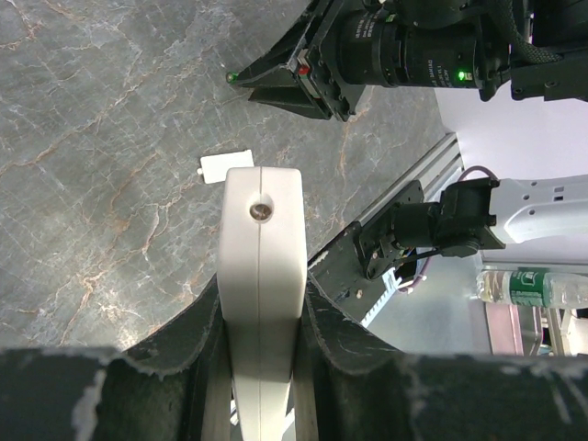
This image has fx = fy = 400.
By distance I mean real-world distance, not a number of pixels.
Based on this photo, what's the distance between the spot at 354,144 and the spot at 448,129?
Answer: 33.8 cm
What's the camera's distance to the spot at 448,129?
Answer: 77.6 cm
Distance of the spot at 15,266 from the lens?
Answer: 23.9 cm
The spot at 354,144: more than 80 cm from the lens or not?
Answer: No
